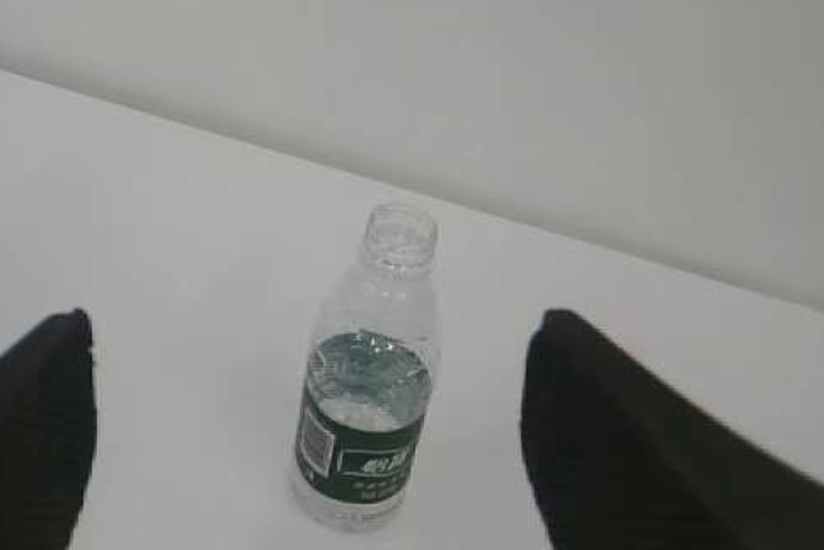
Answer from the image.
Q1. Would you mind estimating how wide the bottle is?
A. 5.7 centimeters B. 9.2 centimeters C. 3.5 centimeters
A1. A

